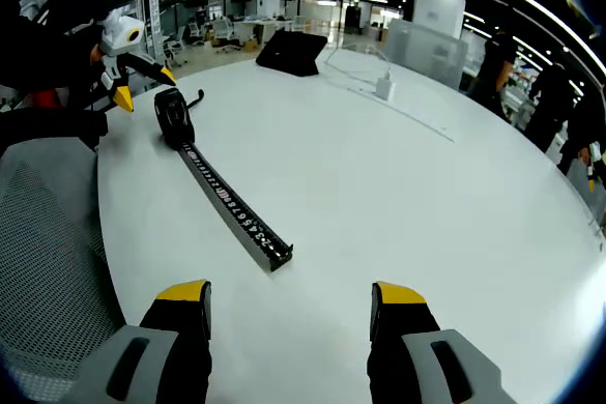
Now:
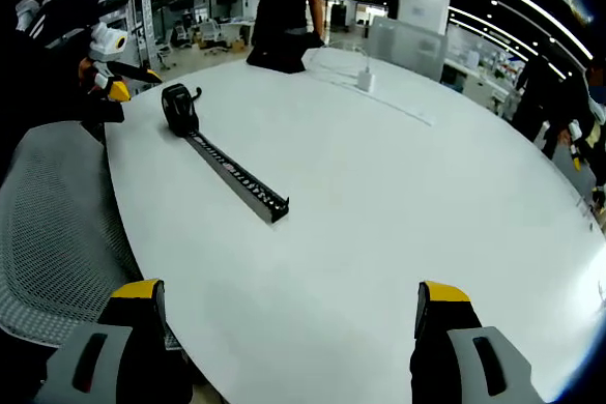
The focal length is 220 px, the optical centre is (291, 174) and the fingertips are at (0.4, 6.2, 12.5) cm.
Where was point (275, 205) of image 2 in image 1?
[276, 251]
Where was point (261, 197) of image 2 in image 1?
[259, 239]
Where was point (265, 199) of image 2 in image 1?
[264, 242]
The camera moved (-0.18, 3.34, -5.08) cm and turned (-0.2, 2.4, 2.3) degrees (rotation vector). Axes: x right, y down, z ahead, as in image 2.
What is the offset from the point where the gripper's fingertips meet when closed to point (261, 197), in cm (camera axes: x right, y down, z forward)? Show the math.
Match in image 1: (259, 239)
Lens distortion: small
Corrected for the turn = (259, 239) rotated by (0.2, -2.4, -2.3) degrees = (252, 240)
Disparity in y = 240 - 197 = 43 px
Pixels from centre = 240 - 174 = 66 px
Depth = (focal length · move down - pixels from centre · move ahead) / disparity = (220 · 3.34 - 66 · (-5.08)) / 43 = (734.8 - (-335.28)) / 43 = 1070.08 / 43 = 24.9 cm
Right of the camera = (x - centre x) · depth / focal length = (261 - 291) · 24.9 / 220 = -3.4 cm
Down from the camera = (y - centre y) · depth / focal length = (197 - 174) · 24.9 / 220 = 2.6 cm
Offset = (right, down, depth) - fingertips = (-3.4, 2.6, 24.9) - (0.4, 6.2, 12.5) = (-3.8, -3.6, 12.4) cm
Between the fingers? no
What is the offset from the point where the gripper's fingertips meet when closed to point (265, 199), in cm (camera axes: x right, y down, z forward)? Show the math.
Match in image 1: (264, 242)
Lens distortion: small
Corrected for the turn = (264, 242) rotated by (0.2, -2.4, -2.3) degrees = (257, 243)
Disparity in y = 243 - 199 = 44 px
Pixels from centre = 243 - 174 = 69 px
Depth = (focal length · move down - pixels from centre · move ahead) / disparity = (220 · 3.34 - 69 · (-5.08)) / 44 = (734.8 - (-350.52)) / 44 = 1085.32 / 44 = 24.7 cm
Right of the camera = (x - centre x) · depth / focal length = (265 - 291) · 24.7 / 220 = -2.9 cm
Down from the camera = (y - centre y) · depth / focal length = (199 - 174) · 24.7 / 220 = 2.8 cm
Offset = (right, down, depth) - fingertips = (-2.9, 2.8, 24.7) - (0.4, 6.2, 12.5) = (-3.3, -3.4, 12.2) cm
Between the fingers? no
